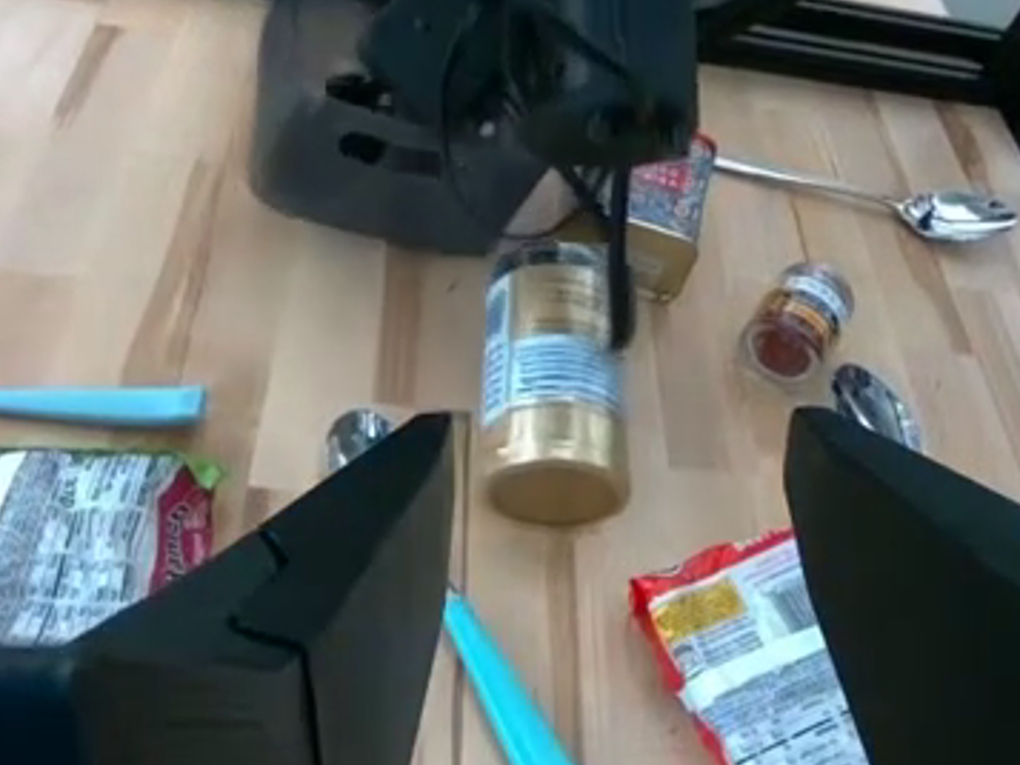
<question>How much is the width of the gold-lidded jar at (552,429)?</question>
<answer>~5.3cm</answer>
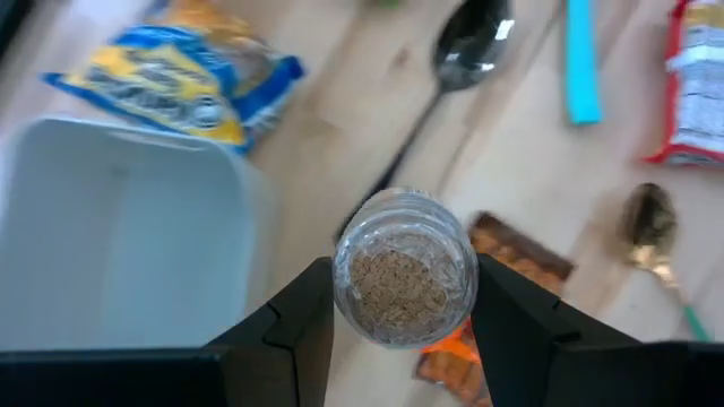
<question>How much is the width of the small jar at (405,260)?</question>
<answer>~3.7cm</answer>
